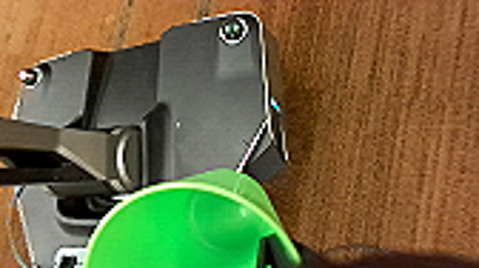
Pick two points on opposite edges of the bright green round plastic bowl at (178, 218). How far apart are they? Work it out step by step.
Physical size ≈ 10.5 cm
Edge pixels: (104, 218), (277, 218)
Apparent size = 277 - 104 = 173 px
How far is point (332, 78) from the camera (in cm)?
70.4
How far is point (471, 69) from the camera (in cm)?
62.4
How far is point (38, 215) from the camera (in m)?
0.554
